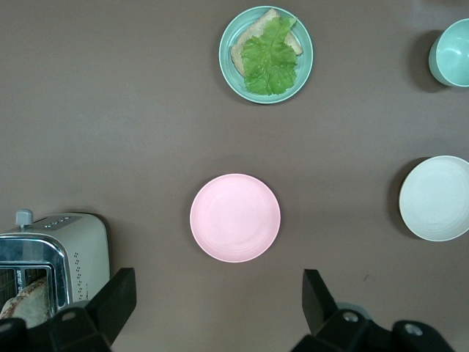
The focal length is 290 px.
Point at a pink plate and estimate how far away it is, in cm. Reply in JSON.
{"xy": [235, 210], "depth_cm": 64.3}
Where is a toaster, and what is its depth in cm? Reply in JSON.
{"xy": [59, 249], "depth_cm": 46.0}
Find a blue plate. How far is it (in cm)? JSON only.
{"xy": [242, 22], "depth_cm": 59.4}
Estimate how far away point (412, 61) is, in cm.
62.8
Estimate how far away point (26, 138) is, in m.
0.611
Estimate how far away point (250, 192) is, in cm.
63.8
